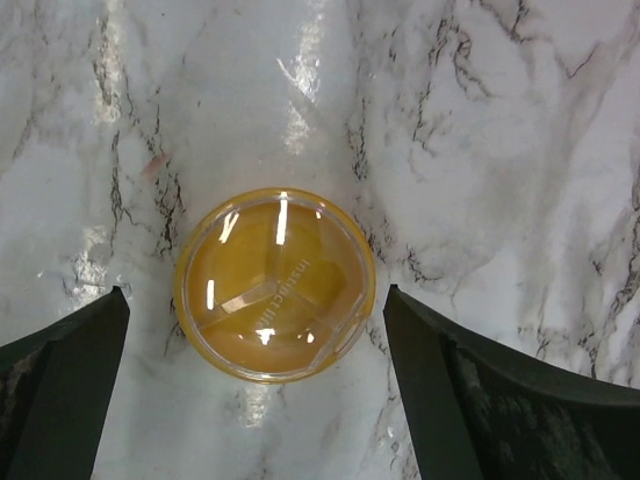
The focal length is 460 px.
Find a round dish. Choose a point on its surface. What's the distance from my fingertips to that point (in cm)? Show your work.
Where the fingertips would meet: at (253, 304), depth ≈ 14.9 cm
Round dish: at (273, 284), depth ≈ 17.8 cm
Ahead = object depth - fingertip depth = 17.8 - 14.9 = 2.9 cm
Right of the fingertips ≈ 0.6 cm
Down from the fingertips ≈ -0.4 cm
Straight-line distance = √(ahead² + right² + down²) = √(2.9² + 0.6² + (-0.4)²) = 3.0 cm
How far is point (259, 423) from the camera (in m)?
0.198
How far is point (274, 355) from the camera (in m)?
0.178
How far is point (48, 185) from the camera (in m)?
0.172
